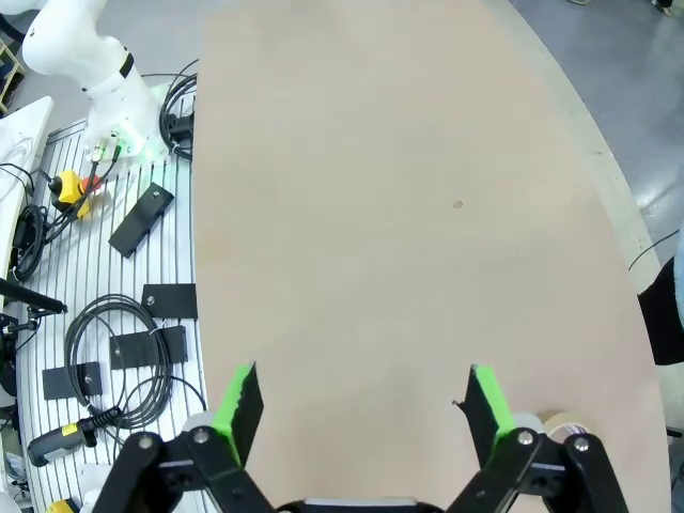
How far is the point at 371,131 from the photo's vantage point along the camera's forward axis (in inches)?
20.88

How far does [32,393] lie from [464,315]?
806 millimetres

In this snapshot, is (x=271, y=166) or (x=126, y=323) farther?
(x=126, y=323)

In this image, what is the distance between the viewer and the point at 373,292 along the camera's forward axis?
0.453 m

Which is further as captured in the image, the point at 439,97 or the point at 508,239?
the point at 439,97

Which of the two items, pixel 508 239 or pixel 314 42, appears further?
pixel 314 42

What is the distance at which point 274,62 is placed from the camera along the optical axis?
1.949 feet

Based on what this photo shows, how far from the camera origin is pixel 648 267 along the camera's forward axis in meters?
1.344

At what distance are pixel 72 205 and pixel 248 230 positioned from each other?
0.456m

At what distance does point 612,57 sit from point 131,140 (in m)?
2.801

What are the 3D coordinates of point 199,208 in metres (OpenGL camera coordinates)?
(-0.200, 0.078, -0.502)

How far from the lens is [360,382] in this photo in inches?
16.52

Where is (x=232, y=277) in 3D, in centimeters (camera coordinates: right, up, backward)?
(-13.9, -1.5, -46.7)

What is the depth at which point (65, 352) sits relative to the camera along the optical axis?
553 mm

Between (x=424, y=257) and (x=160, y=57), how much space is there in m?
2.185

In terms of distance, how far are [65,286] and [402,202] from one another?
2.189ft

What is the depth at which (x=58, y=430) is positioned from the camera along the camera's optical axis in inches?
19.65

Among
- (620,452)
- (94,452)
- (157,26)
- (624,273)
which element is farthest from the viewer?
(157,26)

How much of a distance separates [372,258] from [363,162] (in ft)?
0.459

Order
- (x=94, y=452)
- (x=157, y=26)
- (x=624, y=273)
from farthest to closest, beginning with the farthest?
1. (x=157, y=26)
2. (x=94, y=452)
3. (x=624, y=273)

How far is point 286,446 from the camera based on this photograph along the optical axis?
39.8cm

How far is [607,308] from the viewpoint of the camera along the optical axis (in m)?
0.431

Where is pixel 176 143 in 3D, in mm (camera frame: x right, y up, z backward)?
(-336, 245, -696)
